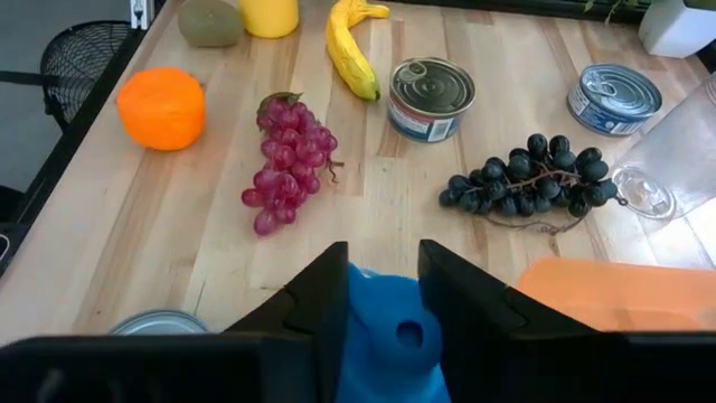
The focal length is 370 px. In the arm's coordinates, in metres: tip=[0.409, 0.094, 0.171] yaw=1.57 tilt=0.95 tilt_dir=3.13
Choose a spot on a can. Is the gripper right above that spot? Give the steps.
Can: at (431, 100)
Where the gripper would land: (389, 268)
Gap right in the picture ≈ 0.065 m
Gap up in the picture ≈ 0.230 m
Picture right, in the arm's axes = (cos(yaw), sin(yaw)) = (cos(1.57), sin(1.57)) = (0.001, 1.000)
Picture up, in the arm's axes = (-sin(yaw), cos(yaw)) = (-1.000, 0.001)
Move = gap right * picture right + gap up * picture up = 0.065 * (0.001, 1.000) + 0.230 * (-1.000, 0.001) = (-0.230, 0.065) m
Goal = tip + move = (0.409, 0.094) + (-0.230, 0.065) = (0.179, 0.159) m
Length of the move = sqrt((-0.230)^2 + 0.065^2) = 0.239 m
Lined up (within 0.02 m)? 0.239 >= 0.02, so no
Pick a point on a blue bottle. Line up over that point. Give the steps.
Blue bottle: at (392, 373)
Where the gripper would land: (389, 268)
Gap right in the picture ≈ -0.001 m
Gap up in the picture ≈ -0.031 m
Picture right, in the arm's axes = (cos(yaw), sin(yaw)) = (cos(1.57), sin(1.57)) = (0.001, 1.000)
Picture up, in the arm's axes = (-sin(yaw), cos(yaw)) = (-1.000, 0.001)
Move = gap right * picture right + gap up * picture up = -0.001 * (0.001, 1.000) + (-0.031) * (-1.000, 0.001) = (0.031, -0.001) m
Goal = tip + move = (0.409, 0.094) + (0.031, -0.001) = (0.440, 0.093) m
Length of the move = sqrt(0.031^2 + (-0.001)^2) = 0.031 m
Lined up before the move (within 0.02 m)? 0.031 >= 0.02, so no
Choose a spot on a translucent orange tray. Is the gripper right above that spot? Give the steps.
Translucent orange tray: at (620, 297)
Where the gripper would land: (389, 268)
Gap right in the picture ≈ 0.200 m
Gap up in the picture ≈ 0.048 m, after correcting for the viewing angle (in raw pixels, the point is below the landing spot)
Picture right, in the arm's axes = (cos(yaw), sin(yaw)) = (cos(1.57), sin(1.57)) = (0.001, 1.000)
Picture up, in the arm's axes = (-sin(yaw), cos(yaw)) = (-1.000, 0.001)
Move = gap right * picture right + gap up * picture up = 0.200 * (0.001, 1.000) + 0.048 * (-1.000, 0.001) = (-0.048, 0.200) m
Goal = tip + move = (0.409, 0.094) + (-0.048, 0.200) = (0.361, 0.294) m
Length of the move = sqrt((-0.048)^2 + 0.200^2) = 0.206 m
Lined up (within 0.02 m)? 0.206 >= 0.02, so no
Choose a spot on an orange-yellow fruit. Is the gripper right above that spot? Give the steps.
Orange-yellow fruit: at (160, 99)
Where the gripper would land: (389, 268)
Gap right in the picture ≈ -0.177 m
Gap up in the picture ≈ 0.199 m
Picture right, in the arm's axes = (cos(yaw), sin(yaw)) = (cos(1.57), sin(1.57)) = (0.001, 1.000)
Picture up, in the arm's axes = (-sin(yaw), cos(yaw)) = (-1.000, 0.001)
Move = gap right * picture right + gap up * picture up = -0.177 * (0.001, 1.000) + 0.199 * (-1.000, 0.001) = (-0.199, -0.177) m
Goal = tip + move = (0.409, 0.094) + (-0.199, -0.177) = (0.210, -0.083) m
Length of the move = sqrt((-0.199)^2 + (-0.177)^2) = 0.266 m
Lined up (within 0.02 m)? 0.266 >= 0.02, so no
